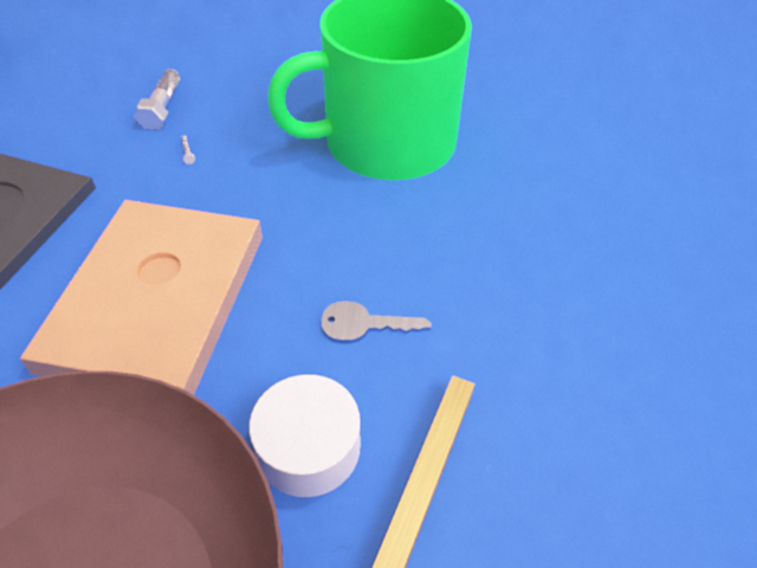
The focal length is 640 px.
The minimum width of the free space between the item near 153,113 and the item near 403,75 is 3.5 in.
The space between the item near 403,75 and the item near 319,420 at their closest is 6.4 in.
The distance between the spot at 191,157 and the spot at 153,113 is 1.8 in.
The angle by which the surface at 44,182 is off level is 0°.
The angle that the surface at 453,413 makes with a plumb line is 90°.
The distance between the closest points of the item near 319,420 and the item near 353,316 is 1.4 in.
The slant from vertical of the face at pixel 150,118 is 0°.
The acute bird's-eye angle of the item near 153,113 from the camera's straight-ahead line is 5°.
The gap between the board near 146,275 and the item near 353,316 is 1.9 in.
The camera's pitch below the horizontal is 50°.
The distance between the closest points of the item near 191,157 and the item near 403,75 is 2.4 in.
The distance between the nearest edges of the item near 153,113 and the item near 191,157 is 0.7 in.
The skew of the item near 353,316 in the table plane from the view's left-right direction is 3°.
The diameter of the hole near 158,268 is 0.9 in.
